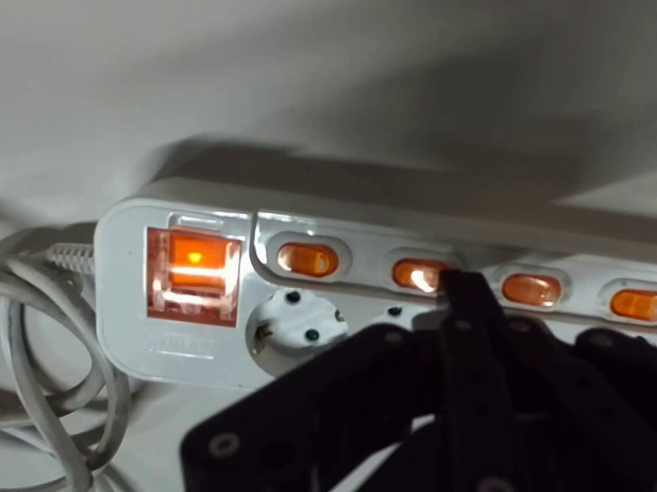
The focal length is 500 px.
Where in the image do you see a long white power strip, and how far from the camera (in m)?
(208, 193), 0.193 m

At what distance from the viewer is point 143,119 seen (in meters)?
0.207

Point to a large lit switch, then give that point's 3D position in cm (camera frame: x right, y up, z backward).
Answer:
[194,268], at (-4.8, -0.8, -18.7)

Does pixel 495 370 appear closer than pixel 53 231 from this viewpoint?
Yes

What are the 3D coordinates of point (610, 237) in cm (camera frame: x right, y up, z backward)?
(12.0, 0.4, -20.4)

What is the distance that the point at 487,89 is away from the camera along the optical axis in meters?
0.192

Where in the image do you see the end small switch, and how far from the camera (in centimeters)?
(309,264), 18.5 centimeters

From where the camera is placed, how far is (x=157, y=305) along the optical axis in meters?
0.191

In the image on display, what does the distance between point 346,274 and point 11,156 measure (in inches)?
5.71

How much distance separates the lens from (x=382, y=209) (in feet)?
0.662

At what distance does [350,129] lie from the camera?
0.201 meters

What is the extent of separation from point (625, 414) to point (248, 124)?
16.6 centimetres

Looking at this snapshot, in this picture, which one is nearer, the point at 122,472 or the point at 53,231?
the point at 53,231

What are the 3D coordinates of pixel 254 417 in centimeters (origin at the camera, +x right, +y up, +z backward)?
(-1.3, -3.1, -9.4)

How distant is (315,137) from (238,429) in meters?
0.137

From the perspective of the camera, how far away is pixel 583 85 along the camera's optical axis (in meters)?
0.189

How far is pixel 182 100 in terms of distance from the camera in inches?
7.98

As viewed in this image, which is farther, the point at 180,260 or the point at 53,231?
the point at 53,231

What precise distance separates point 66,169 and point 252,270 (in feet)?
0.308

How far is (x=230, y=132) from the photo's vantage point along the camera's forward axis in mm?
206
